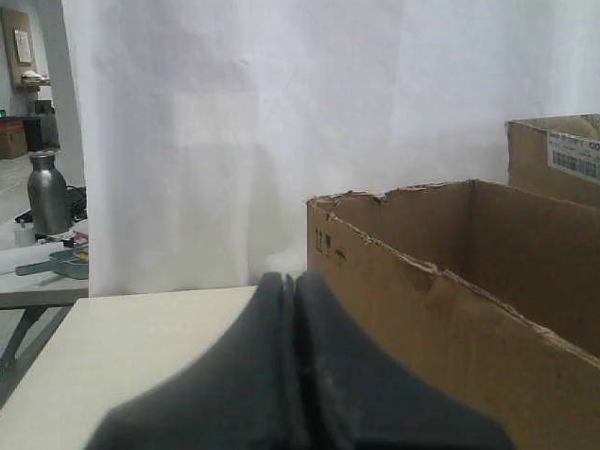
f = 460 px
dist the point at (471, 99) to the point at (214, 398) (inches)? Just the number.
25.8

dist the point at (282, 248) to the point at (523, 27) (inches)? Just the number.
17.5

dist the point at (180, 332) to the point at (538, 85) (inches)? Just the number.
22.9

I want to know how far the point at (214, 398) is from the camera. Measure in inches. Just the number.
2.4

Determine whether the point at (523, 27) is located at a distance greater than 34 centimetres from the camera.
Yes.

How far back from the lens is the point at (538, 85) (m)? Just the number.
0.641

